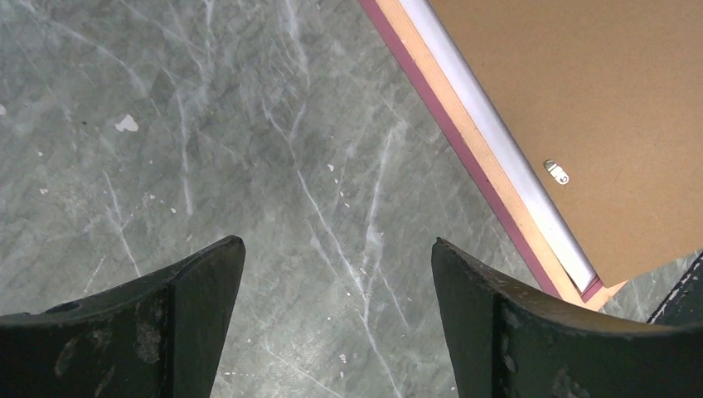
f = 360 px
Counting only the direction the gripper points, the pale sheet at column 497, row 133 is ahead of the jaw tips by 6.0 in.
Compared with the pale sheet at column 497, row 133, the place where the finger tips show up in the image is lower.
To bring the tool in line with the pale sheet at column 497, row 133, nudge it right.
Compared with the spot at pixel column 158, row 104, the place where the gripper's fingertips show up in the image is lower.
